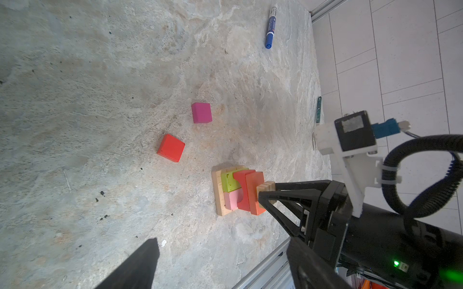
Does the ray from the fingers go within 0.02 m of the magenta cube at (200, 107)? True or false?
false
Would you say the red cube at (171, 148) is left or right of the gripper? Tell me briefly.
To center on the red cube at (171, 148), the arm must translate left.
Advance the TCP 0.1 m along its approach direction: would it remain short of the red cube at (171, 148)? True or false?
true
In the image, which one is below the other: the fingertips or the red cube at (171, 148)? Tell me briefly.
In the image, the fingertips are below the red cube at (171, 148).
